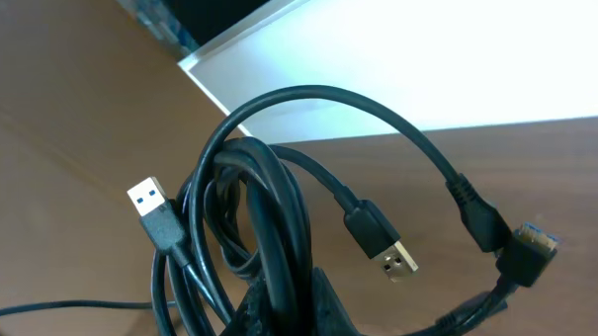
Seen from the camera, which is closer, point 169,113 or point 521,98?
point 521,98

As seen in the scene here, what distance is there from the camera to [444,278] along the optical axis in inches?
18.90

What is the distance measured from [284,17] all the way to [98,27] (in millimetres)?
581

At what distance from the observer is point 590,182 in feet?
1.458

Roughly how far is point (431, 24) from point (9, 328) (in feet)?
3.697

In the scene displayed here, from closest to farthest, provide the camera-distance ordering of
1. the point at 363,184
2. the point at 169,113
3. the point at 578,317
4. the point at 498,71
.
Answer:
the point at 578,317
the point at 498,71
the point at 363,184
the point at 169,113

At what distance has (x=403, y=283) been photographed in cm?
51.4

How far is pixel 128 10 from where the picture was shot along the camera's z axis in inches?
37.01

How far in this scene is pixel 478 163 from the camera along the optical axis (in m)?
0.576

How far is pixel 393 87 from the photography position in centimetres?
66.5

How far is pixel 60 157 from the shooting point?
2.720 ft

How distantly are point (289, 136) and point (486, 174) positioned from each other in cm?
62.5

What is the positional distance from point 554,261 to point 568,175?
14.1 centimetres

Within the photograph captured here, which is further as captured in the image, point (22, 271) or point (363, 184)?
point (22, 271)

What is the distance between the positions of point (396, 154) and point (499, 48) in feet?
0.958

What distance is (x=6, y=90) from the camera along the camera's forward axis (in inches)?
30.05

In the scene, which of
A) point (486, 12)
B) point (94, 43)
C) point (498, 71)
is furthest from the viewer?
point (94, 43)

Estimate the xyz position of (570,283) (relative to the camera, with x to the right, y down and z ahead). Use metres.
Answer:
(0.330, 0.140, 0.385)

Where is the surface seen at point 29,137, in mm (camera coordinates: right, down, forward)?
(-671, -75, 789)

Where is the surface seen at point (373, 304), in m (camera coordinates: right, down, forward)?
(0.121, 0.224, 0.522)

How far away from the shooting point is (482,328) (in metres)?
0.409

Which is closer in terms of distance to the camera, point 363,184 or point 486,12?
point 486,12

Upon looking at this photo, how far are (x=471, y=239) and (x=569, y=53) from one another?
0.300 metres
